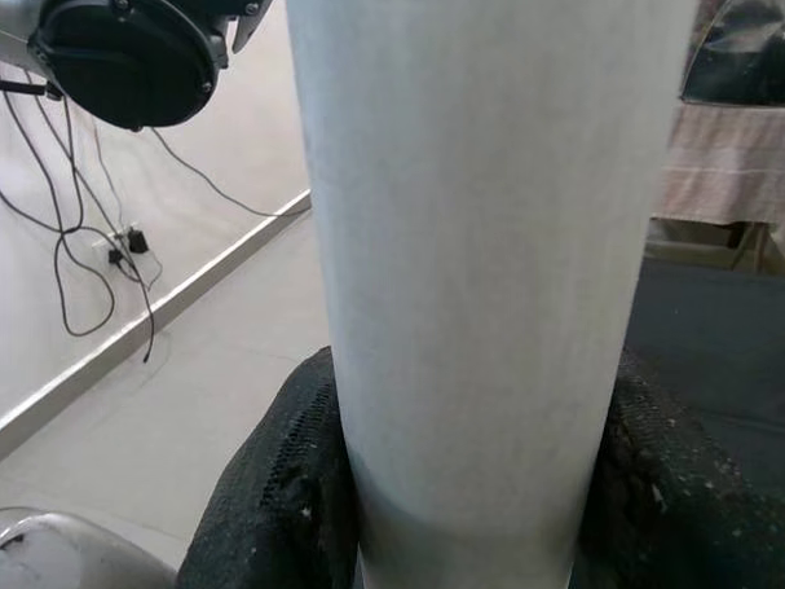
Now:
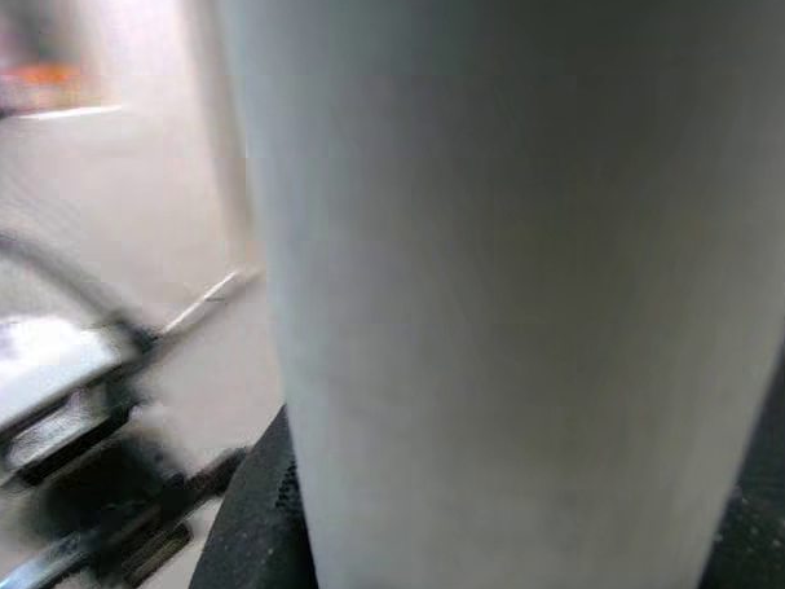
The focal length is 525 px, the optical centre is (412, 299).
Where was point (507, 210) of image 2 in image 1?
out of view
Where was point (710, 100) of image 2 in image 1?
out of view
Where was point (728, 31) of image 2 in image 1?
out of view
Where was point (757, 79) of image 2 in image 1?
out of view
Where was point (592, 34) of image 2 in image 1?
out of view
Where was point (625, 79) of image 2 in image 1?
out of view
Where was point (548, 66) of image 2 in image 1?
out of view
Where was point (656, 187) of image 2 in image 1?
out of view
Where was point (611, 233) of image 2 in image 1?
out of view
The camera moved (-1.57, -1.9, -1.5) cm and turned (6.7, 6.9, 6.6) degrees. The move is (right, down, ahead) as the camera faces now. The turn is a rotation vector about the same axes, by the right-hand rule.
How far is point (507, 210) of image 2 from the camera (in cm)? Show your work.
In image 1: out of view, so can't triangulate
Estimated depth ≈ 4.3 cm
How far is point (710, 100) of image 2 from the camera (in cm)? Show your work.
In image 1: out of view, so can't triangulate
Estimated depth ≈ 4.0 cm
